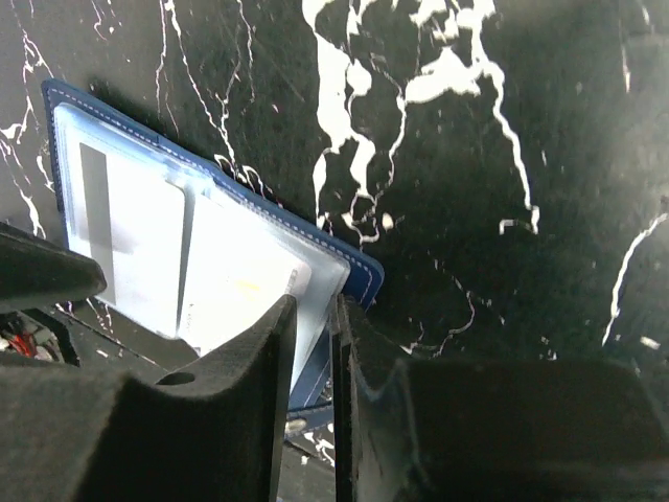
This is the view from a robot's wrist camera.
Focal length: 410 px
Camera distance of pixel <477, 61>?
Answer:
~0.100 meters
Of the two, pixel <411, 231> and pixel <217, 333>, which is closest to the camera?
Answer:
Pixel <411, 231>
What's the camera's distance to pixel <551, 141>?
Answer:
~0.100 meters
Determine the additional camera distance of pixel <62, 298> over pixel <501, 105>.
Answer:
~0.060 meters
Depth estimate for pixel <322, 364>, please.
Answer:
~0.169 meters
Distance from pixel <411, 231> to pixel <501, 105>?
Answer:
~0.044 meters
